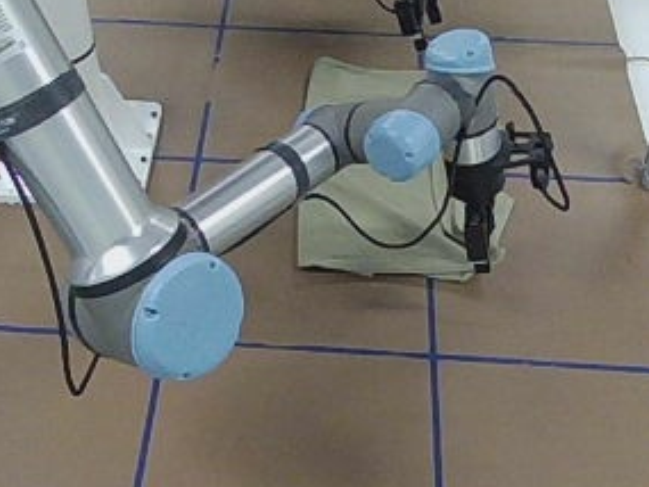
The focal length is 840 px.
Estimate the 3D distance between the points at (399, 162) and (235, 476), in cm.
45.7
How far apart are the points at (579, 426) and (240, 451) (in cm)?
47.3
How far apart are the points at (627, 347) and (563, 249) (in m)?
0.20
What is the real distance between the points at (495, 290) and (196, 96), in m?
0.68
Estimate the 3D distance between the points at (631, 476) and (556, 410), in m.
0.13
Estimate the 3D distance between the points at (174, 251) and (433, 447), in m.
0.56
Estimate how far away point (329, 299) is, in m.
1.30
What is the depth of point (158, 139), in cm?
148.7
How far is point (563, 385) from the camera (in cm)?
120.7
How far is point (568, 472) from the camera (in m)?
1.13
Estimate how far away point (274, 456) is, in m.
1.14
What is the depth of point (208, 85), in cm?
159.6
